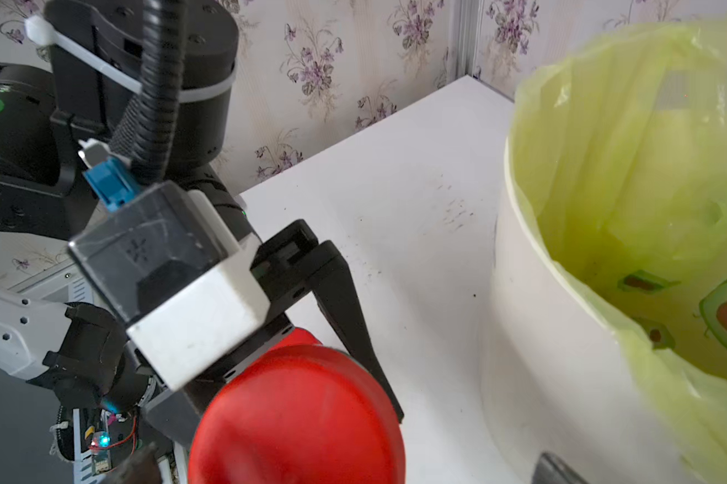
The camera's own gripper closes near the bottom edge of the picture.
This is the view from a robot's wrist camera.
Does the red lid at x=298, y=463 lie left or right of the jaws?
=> left
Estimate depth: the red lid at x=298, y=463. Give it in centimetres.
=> 11.0 centimetres
